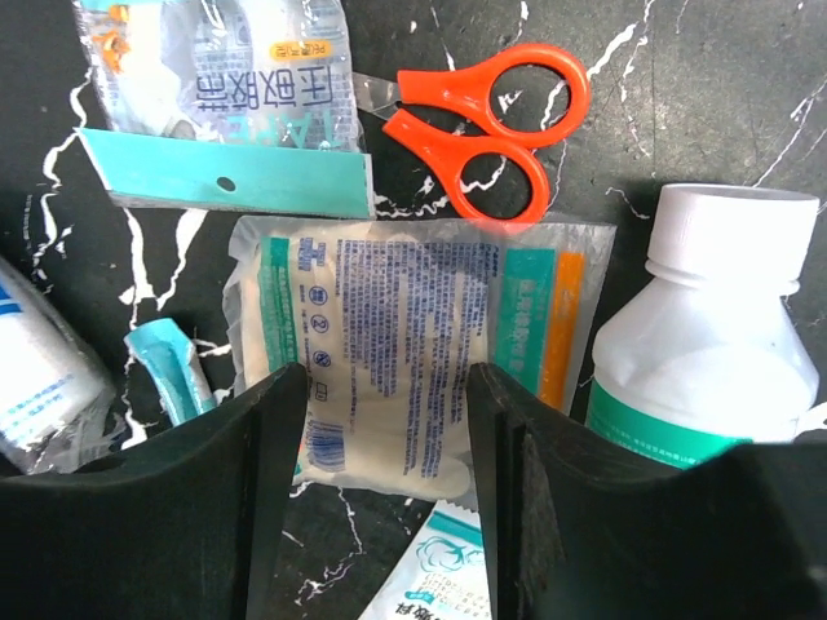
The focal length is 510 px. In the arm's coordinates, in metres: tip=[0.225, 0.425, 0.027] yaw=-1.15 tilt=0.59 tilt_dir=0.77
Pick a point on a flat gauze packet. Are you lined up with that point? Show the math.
Flat gauze packet: at (388, 349)
Spot straight below the gripper: (386, 372)
Error right in the picture ≈ 0.002 m
Error up in the picture ≈ 0.010 m
Picture right, in the arm's axes = (cos(yaw), sin(yaw)) = (cos(-1.15), sin(-1.15)) = (0.408, -0.913)
Picture up, in the arm's axes = (-sin(yaw), cos(yaw)) = (0.913, 0.408)
Move = error right × picture right + error up × picture up = 0.002 × (0.408, -0.913) + 0.010 × (0.913, 0.408) = (0.010, 0.002) m
Target = tip + move = (0.225, 0.425) + (0.010, 0.002) = (0.235, 0.427) m
Length of the move = √(0.010² + 0.002²) = 0.010 m
Lined up (within 0.02 m)? 0.010 < 0.02, so yes
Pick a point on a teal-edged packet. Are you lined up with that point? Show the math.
Teal-edged packet: at (220, 116)
Spot straight below the gripper: (386, 372)
Error right in the picture ≈ -0.040 m
Error up in the picture ≈ 0.069 m
Picture right, in the arm's axes = (cos(yaw), sin(yaw)) = (cos(-1.15), sin(-1.15)) = (0.408, -0.913)
Picture up, in the arm's axes = (-sin(yaw), cos(yaw)) = (0.913, 0.408)
Move = error right × picture right + error up × picture up = -0.040 × (0.408, -0.913) + 0.069 × (0.913, 0.408) = (0.047, 0.065) m
Target = tip + move = (0.225, 0.425) + (0.047, 0.065) = (0.272, 0.490) m
Length of the move = √(0.047² + 0.065²) = 0.080 m
Lined up (within 0.02 m)? 0.080 ≥ 0.02, so no
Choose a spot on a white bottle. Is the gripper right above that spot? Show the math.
White bottle: at (704, 323)
Spot straight below the gripper: (386, 372)
Error right in the picture ≈ 0.073 m
Error up in the picture ≈ 0.031 m
Picture right, in the arm's axes = (cos(yaw), sin(yaw)) = (cos(-1.15), sin(-1.15)) = (0.408, -0.913)
Picture up, in the arm's axes = (-sin(yaw), cos(yaw)) = (0.913, 0.408)
Move = error right × picture right + error up × picture up = 0.073 × (0.408, -0.913) + 0.031 × (0.913, 0.408) = (0.058, -0.054) m
Target = tip + move = (0.225, 0.425) + (0.058, -0.054) = (0.283, 0.371) m
Length of the move = √(0.058² + (-0.054)²) = 0.079 m
Lined up (within 0.02 m)? 0.079 ≥ 0.02, so no
